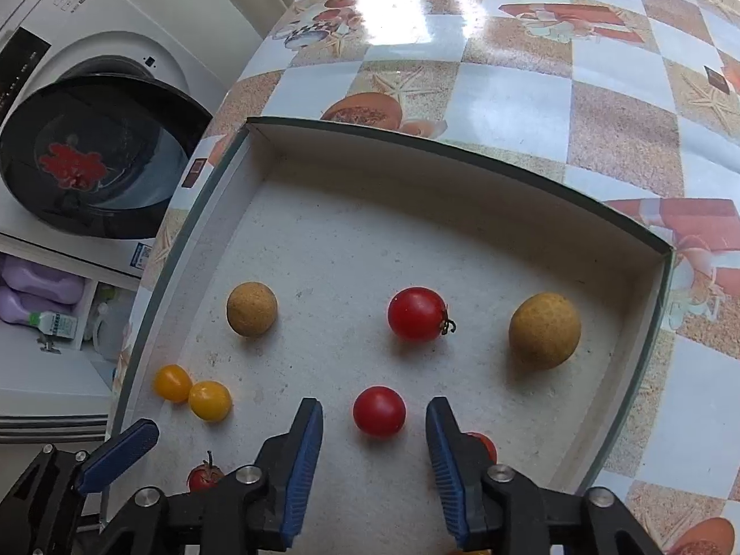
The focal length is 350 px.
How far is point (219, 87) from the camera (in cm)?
74.6
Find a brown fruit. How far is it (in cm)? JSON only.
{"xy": [250, 303], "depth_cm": 14.8}
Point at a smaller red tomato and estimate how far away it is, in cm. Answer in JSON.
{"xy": [206, 474], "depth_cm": 15.0}
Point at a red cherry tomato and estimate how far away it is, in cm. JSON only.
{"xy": [379, 410], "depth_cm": 12.1}
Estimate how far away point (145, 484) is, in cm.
18.9
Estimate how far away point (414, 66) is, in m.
0.170
